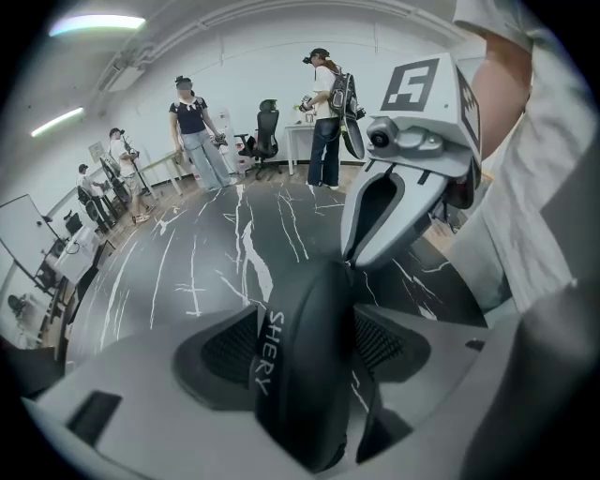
Input: camera to the spot at pixel (424, 314) distance pls
Output: Approx. 11.6 cm.
Input: ok so the spot at pixel (323, 211) and the spot at pixel (379, 185), which one is further away from the camera in this shot
Output: The spot at pixel (323, 211).
Input: How far from the spot at pixel (323, 211) is the spot at pixel (252, 210)?
Output: Approx. 14.0 cm.
